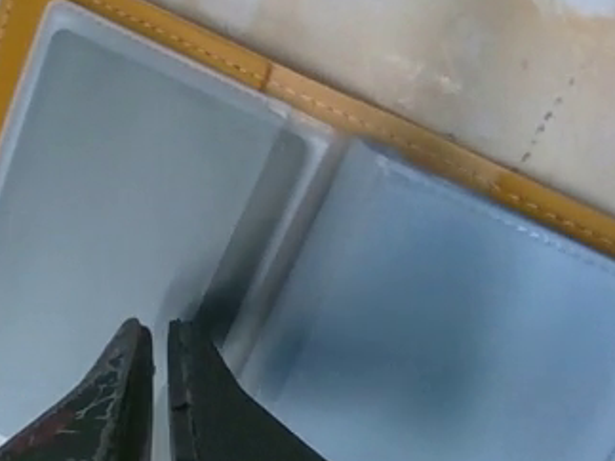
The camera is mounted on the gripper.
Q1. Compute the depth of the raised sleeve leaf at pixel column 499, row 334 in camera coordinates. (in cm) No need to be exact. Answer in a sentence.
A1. Relative to the camera, the raised sleeve leaf at pixel column 499, row 334 sits at a depth of 15 cm.

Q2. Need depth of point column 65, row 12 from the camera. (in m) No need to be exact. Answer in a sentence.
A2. Seen from the camera, point column 65, row 12 lies at a depth of 0.16 m.

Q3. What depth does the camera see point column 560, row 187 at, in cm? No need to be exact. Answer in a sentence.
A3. Point column 560, row 187 appears at a camera distance of 14 cm.

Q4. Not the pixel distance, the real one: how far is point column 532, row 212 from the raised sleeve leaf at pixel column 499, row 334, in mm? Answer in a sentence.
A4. Going straight from point column 532, row 212 to the raised sleeve leaf at pixel column 499, row 334 covers 21 mm.

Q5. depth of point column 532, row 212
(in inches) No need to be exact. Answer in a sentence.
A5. The distance between the lens and point column 532, row 212 is 6 in.

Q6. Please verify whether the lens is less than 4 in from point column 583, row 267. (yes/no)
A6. No

